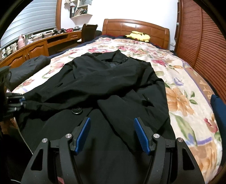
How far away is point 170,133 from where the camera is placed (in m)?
0.136

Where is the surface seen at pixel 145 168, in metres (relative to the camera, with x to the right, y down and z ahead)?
(0.047, 0.108, 0.091)

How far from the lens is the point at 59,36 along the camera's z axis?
3.455 feet

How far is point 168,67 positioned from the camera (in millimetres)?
483

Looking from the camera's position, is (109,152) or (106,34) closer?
(109,152)

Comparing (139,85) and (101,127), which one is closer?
(101,127)

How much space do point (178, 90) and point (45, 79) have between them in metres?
0.582

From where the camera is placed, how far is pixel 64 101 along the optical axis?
0.569ft

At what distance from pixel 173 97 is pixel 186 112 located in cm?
7.0

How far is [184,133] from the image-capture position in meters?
0.139

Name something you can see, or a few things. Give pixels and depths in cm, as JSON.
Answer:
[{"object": "flowered quilt", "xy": [182, 90], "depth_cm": 29.2}, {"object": "button", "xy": [77, 110], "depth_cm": 16.7}, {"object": "headboard", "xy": [135, 28], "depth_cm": 128.7}, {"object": "black coat", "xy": [107, 87], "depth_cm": 19.6}, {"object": "yellow plush", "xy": [139, 36], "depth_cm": 124.7}]

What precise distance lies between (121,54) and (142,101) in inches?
16.33

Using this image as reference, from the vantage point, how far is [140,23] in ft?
3.999

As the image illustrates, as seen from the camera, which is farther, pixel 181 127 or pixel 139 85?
pixel 139 85

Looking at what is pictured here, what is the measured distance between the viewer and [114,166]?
9.7cm

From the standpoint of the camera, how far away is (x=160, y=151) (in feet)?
0.177

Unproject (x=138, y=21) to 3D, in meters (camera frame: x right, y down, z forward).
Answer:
(0.468, -1.351, 1.216)

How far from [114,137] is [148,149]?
8.2 centimetres
